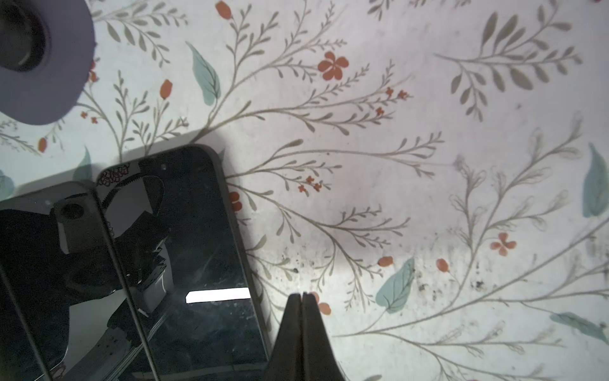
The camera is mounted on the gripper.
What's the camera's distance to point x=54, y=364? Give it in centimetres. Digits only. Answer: 13.3
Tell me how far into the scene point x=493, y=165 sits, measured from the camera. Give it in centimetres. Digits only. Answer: 11.1
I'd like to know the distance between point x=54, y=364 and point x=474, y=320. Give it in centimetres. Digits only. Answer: 25.5
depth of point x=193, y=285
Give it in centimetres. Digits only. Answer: 12.0
